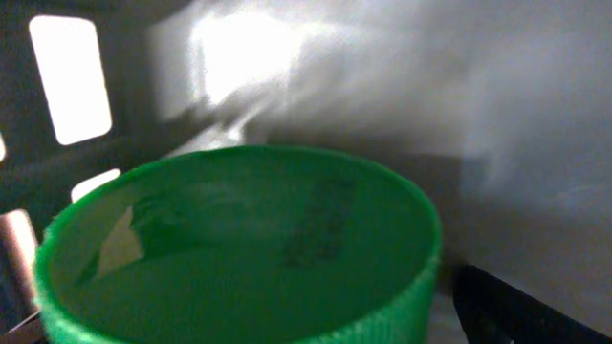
Q1. Find the distance between the surface at <585, 292> and the camera. Give it in inches. Return JSON.
A1. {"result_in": 3.5}

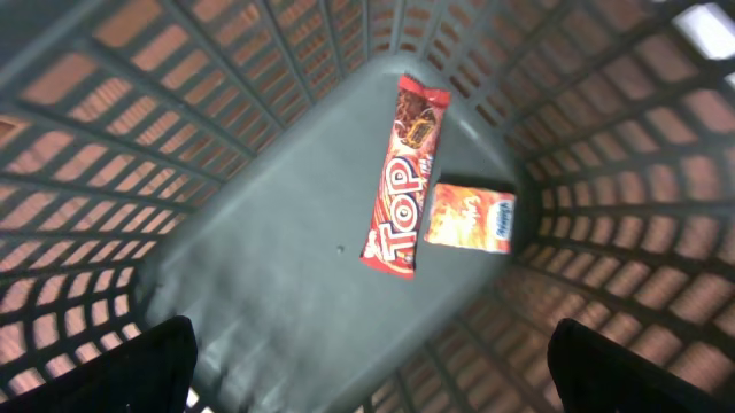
Q2. Find the distance between the surface at <693, 84> and the camera. Give it in inches. Return JSON.
A2. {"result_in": 7.0}

